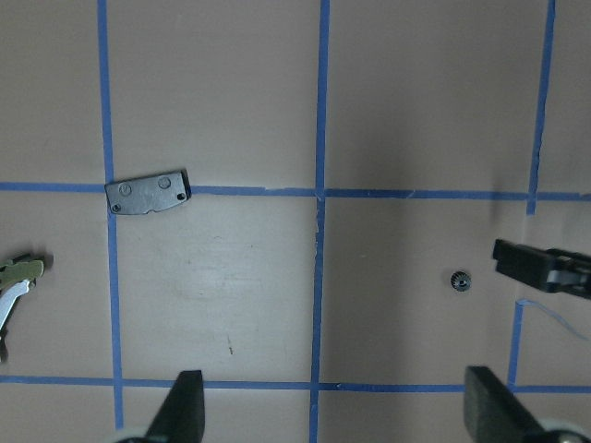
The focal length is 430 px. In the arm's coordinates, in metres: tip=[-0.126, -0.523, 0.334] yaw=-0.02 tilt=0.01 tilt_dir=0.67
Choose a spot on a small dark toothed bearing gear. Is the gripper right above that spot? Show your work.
Small dark toothed bearing gear: pixel (460, 279)
Where the gripper would land: (309, 240)
Error right in the image ≈ 0.175 m
Error up in the image ≈ -0.048 m
Image right, in the arm's axes = (cos(yaw), sin(yaw)) = (cos(-0.02), sin(-0.02)) = (1.000, -0.020)
Image up, in the arm's axes = (-sin(yaw), cos(yaw)) = (0.020, 1.000)
Move = error right × image right + error up × image up = 0.175 × (1.000, -0.020) + (-0.048) × (0.020, 1.000) = (0.174, -0.052) m
Goal = tip + move = (-0.126, -0.523) + (0.174, -0.052) = (0.048, -0.575) m
Distance to move = √(0.174² + (-0.052)²) = 0.182 m
Lined up (within 0.02 m)? 0.182 ≥ 0.02, so no
